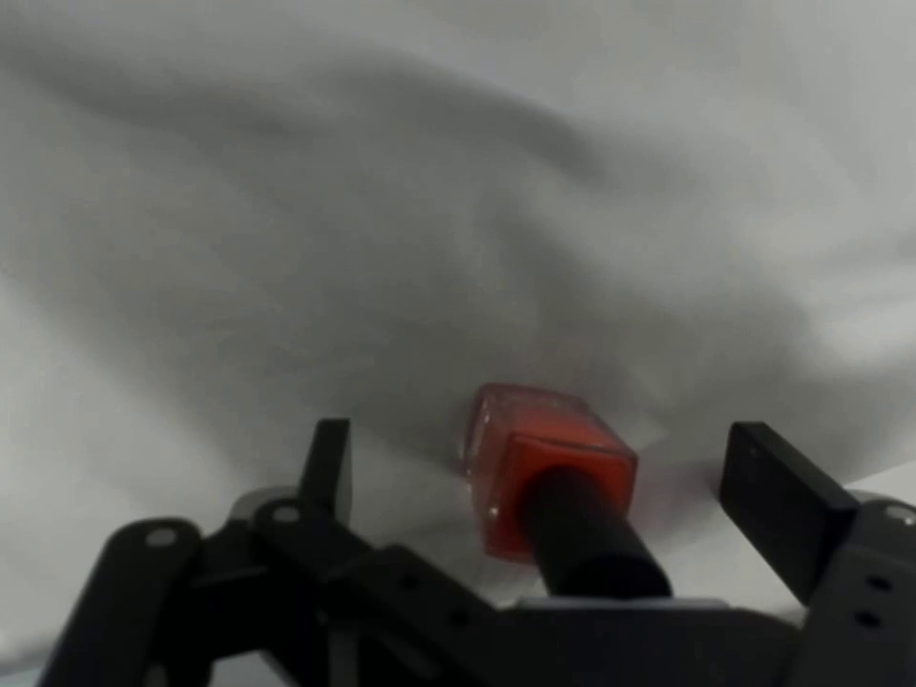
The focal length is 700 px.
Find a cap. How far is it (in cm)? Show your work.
Position in the image: (595, 547)
Endpoints: (543, 579), (627, 521)
Size in the image = √((627 − 543)² + (579 − 521)²) = 102 px
Actual size ≈ 1.8 cm
Depth = focal length × actual size ÷ size in the image = 700 × 1.8 ÷ 102 = 12.4 cm
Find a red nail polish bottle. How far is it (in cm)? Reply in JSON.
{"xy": [543, 456], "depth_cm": 13.7}
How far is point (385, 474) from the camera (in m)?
0.181
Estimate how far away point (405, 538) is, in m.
0.184
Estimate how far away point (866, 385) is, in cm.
17.5
